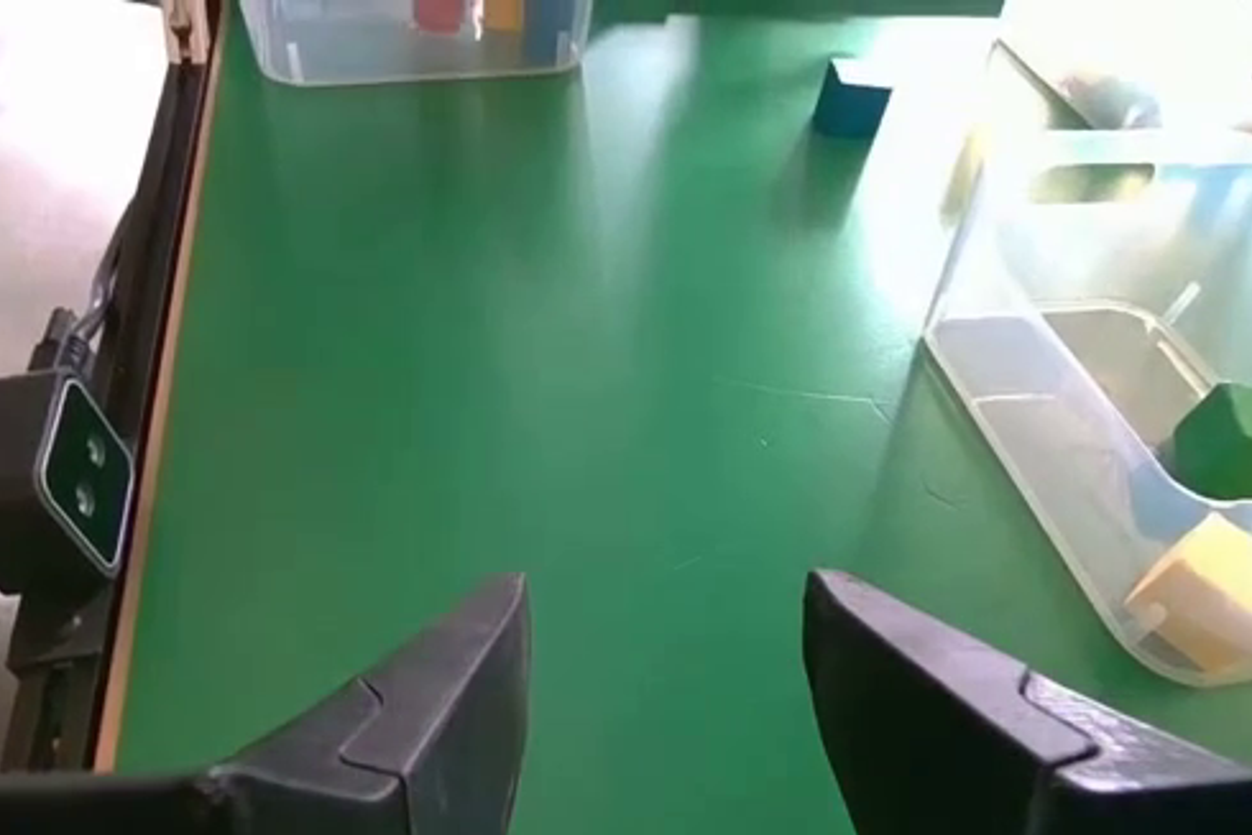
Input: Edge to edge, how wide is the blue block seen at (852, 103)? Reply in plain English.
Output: The real width of the blue block seen at (852, 103) is roughly 3.5 centimetres.
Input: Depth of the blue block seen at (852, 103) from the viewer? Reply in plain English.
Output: The blue block seen at (852, 103) lies at roughly 44.4 centimetres from the camera.
